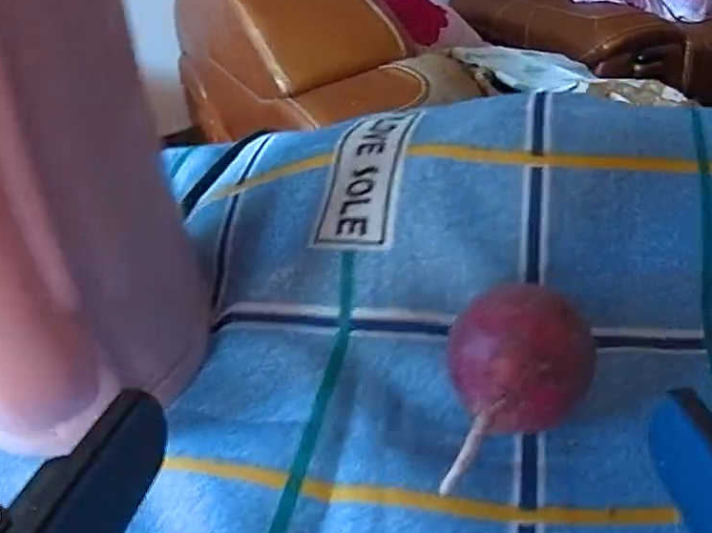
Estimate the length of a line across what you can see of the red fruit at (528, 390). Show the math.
Actual size ≈ 4.3 cm
Opposite edges: (455, 387), (585, 393)
Size in pixels = √((585 − 455)² + (393 − 387)²) = 130 px
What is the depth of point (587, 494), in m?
0.173
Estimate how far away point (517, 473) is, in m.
0.183
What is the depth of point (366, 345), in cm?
23.2
